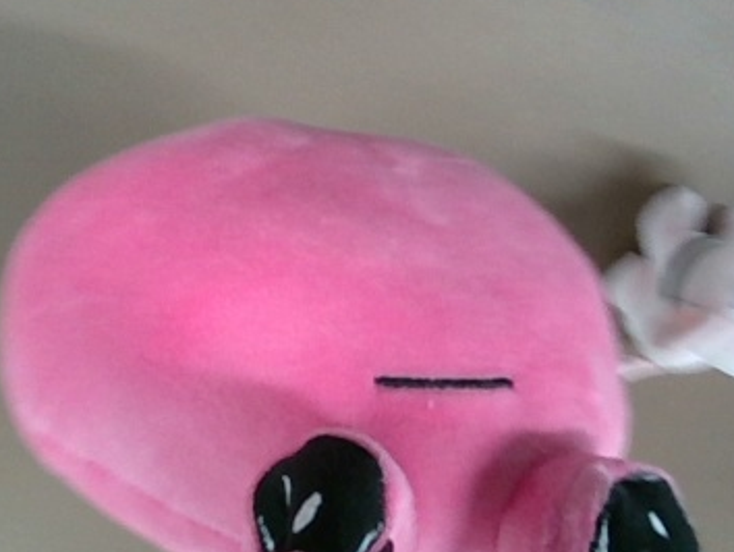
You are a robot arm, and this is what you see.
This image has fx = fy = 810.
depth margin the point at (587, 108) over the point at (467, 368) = 34.1 cm
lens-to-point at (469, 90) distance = 51.9 cm
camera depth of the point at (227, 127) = 22.6 cm
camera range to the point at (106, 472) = 19.0 cm
